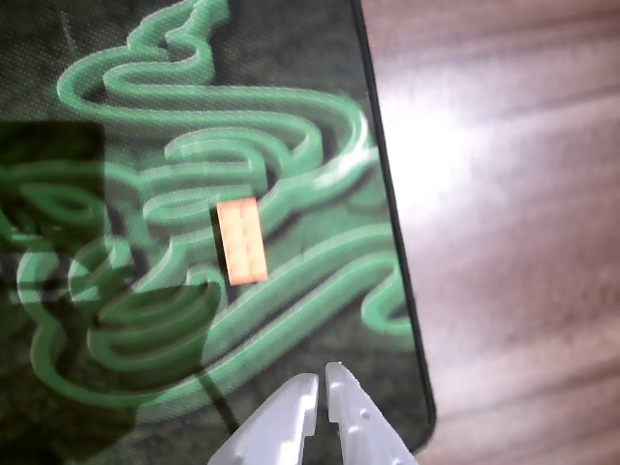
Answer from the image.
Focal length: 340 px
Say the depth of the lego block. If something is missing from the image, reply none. 0.145 metres.
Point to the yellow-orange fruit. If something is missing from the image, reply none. none
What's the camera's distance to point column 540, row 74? I'd estimate 0.161 metres.
